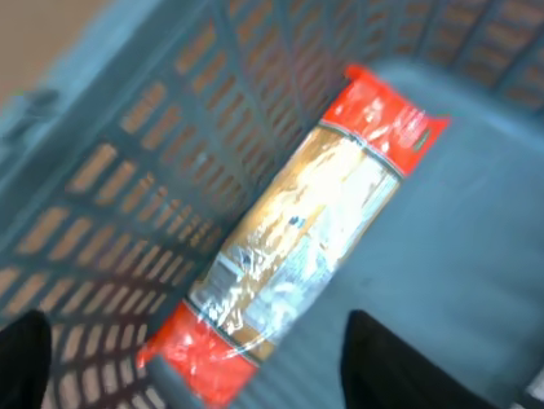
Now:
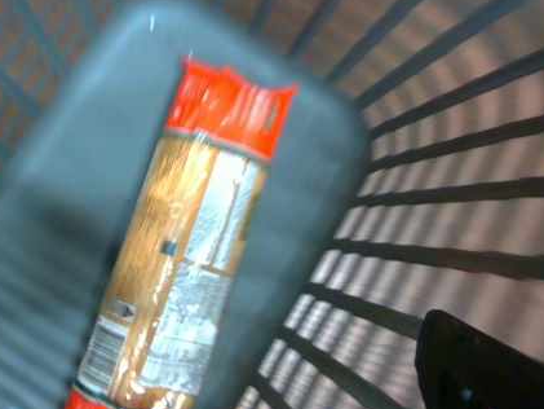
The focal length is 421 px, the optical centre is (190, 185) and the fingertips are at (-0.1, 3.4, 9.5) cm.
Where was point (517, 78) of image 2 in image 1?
out of view
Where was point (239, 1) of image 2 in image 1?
[486, 62]
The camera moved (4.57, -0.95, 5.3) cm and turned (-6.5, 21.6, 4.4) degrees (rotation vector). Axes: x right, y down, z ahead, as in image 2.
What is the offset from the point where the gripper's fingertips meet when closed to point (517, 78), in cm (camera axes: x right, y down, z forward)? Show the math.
In image 1: out of view, so can't triangulate
Depth by eye ≈ 19.2 cm
Right of the camera ≈ 15.1 cm
Down from the camera ≈ -5.0 cm
From the fingertips = (right, down, depth) − fingertips = (15.1, -5.0, 19.2) − (-0.1, 3.4, 9.5) = (15.2, -8.4, 9.7) cm
Between the fingers? no
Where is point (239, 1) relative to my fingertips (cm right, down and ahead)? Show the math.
In image 1: (486, 62)
Lens distortion: small
Without the rotation = (486, 62) rotated by (6.5, -21.6, -4.4) degrees = (288, 18)
Disparity in x = 288 − 239 = 49 px
Pixels from centre = 288 − 190 = 98 px
Depth = (focal length × move right − pixels from centre × move ahead) / disparity = (421 × 4.57 − 98 × 5.3) / 49 = (1923.97 − 519.4) / 49 = 1404.57 / 49 = 28.7 cm
Right of the camera = (x − centre x) × depth / focal length = (239 − 190) × 28.7 / 421 = 3.3 cm
Down from the camera = (y − centre y) × depth / focal length = (1 − 185) × 28.7 / 421 = -12.5 cm
From the fingertips = (right, down, depth) − fingertips = (3.3, -12.5, 28.7) − (-0.1, 3.4, 9.5) = (3.4, -15.9, 19.2) cm
Between the fingers? no
